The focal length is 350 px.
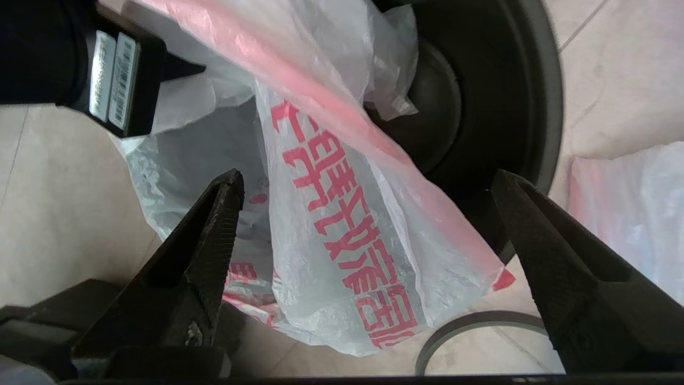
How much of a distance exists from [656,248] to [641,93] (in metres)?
0.173

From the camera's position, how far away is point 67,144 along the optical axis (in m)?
0.572

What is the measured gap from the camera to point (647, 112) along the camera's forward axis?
0.372 metres

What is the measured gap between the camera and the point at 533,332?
479mm

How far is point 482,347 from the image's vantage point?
506mm

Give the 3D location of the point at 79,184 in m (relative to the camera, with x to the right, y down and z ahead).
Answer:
(-0.455, -0.019, 0.585)

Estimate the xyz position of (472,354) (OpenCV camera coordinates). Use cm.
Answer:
(19.2, 23.9, 51.4)

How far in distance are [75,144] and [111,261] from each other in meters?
0.208

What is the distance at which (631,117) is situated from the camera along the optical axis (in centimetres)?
37.7

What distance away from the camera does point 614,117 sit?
0.381m

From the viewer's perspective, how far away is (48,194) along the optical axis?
2.011ft

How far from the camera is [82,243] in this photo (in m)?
0.617

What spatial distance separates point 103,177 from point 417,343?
1.883ft

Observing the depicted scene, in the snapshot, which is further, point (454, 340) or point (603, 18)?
point (454, 340)

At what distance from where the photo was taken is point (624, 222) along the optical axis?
32.9cm

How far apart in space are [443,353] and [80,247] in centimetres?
65.6

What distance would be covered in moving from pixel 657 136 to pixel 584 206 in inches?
4.53

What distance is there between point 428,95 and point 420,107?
1.6 centimetres

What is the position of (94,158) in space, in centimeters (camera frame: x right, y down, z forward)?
(-41.0, -6.1, 56.1)

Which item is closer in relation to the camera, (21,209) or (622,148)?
(622,148)
